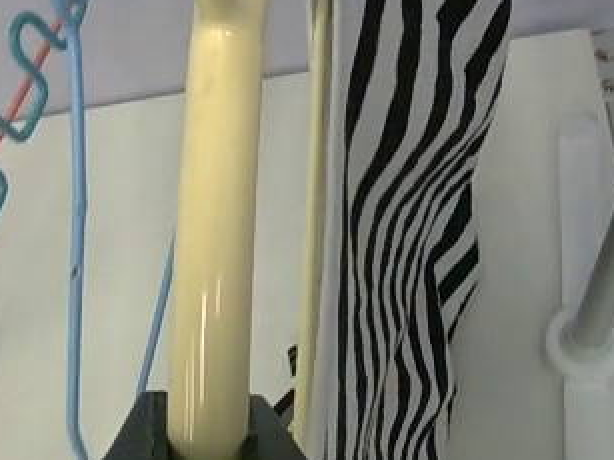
Prompt: What's the camera's distance to the surface at 225,115?
1) 7 centimeters
2) 20 centimeters
3) 12 centimeters
Response: 3) 12 centimeters

Prompt: Compare the depth of the surface at 149,17 and the surface at 217,221; which is closer to the camera?
1) the surface at 149,17
2) the surface at 217,221
Response: 2) the surface at 217,221

Prompt: does the surface at 161,349 sit closer to the lens than the surface at 107,145 does
1) Yes
2) No
Response: 1) Yes

Prompt: Find the depth of the surface at 227,129.
1) 3 centimeters
2) 23 centimeters
3) 12 centimeters
4) 6 centimeters
Response: 3) 12 centimeters

Prompt: At what distance from the camera does the surface at 79,447 appear?
1) 26 centimeters
2) 17 centimeters
3) 62 centimeters
4) 40 centimeters
Response: 3) 62 centimeters

